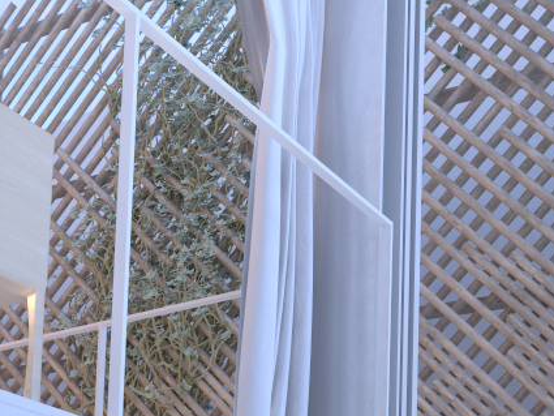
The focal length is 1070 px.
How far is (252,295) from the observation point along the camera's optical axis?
5.81 ft

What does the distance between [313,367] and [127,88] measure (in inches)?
27.2

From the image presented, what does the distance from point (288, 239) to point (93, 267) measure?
2.77 meters

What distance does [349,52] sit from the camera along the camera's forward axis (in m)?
2.11

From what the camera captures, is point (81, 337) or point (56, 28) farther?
point (56, 28)

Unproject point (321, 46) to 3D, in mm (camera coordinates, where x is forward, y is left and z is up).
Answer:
(2129, -77, 262)

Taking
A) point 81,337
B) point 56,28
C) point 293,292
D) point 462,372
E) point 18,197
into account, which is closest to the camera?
point 18,197

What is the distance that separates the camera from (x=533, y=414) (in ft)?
11.7

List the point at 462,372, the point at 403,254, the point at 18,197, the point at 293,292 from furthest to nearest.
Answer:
the point at 462,372, the point at 403,254, the point at 293,292, the point at 18,197

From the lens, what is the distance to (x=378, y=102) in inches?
80.0

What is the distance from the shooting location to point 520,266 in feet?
12.3

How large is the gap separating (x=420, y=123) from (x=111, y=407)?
1092mm

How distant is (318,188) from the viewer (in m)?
2.04

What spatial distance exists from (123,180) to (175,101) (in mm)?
3234

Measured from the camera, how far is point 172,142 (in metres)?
4.61

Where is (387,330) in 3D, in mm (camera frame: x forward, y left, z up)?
(1833, -184, -196)

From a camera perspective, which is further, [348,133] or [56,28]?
[56,28]

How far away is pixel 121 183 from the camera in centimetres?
134

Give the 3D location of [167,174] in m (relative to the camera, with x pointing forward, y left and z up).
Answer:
(4.58, 0.44, 0.12)

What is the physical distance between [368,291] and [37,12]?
149 inches

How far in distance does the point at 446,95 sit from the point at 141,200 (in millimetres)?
1260

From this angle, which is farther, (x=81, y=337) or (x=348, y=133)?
(x=81, y=337)

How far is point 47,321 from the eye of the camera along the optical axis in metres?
4.54
